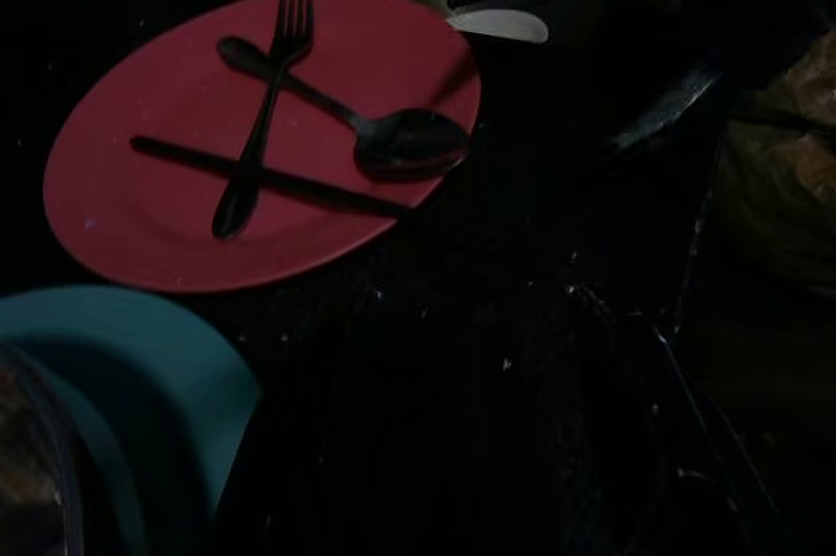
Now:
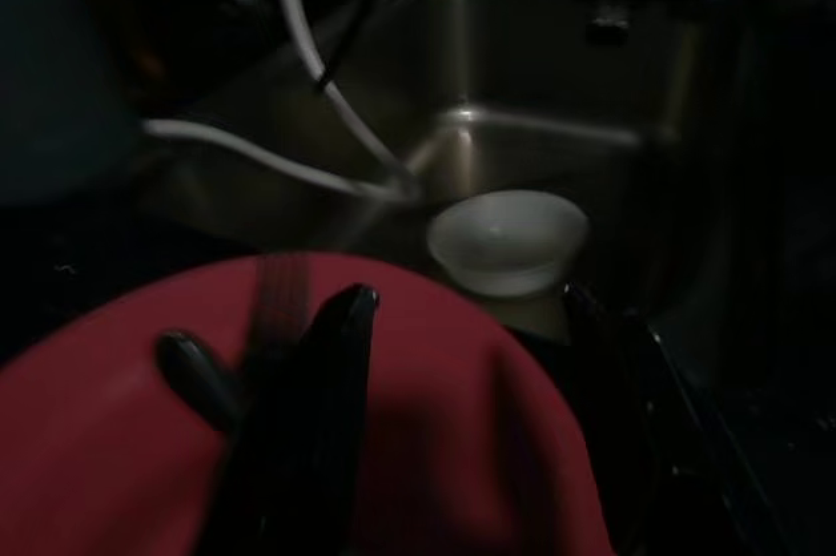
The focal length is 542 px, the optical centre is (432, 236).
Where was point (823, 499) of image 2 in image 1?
[597, 76]
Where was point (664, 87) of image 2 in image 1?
out of view
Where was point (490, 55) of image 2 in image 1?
out of view
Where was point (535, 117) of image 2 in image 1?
out of view
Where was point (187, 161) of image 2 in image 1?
out of view
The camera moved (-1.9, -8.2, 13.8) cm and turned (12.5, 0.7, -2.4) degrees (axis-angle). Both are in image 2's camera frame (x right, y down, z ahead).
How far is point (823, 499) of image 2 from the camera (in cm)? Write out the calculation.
In image 1: (597, 76)
Lens distortion: small
With the camera's turn undone = (597, 76) rotated by (-12.5, -0.7, 2.4) degrees = (588, 205)
Disparity in y = 205 − 499 = -294 px
Pixels from centre = 205 − 236 = -31 px
Depth = (focal length × move down − pixels from centre × move ahead) ÷ disparity = (542 × (-8.2) − (-31) × 13.8) ÷ (-294) = (-4444.4 − (-427.8)) ÷ (-294) = -4016.6 ÷ (-294) = 13.7 cm
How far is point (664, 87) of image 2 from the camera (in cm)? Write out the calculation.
In image 1: out of view, so can't triangulate
Depth ≈ 56.2 cm
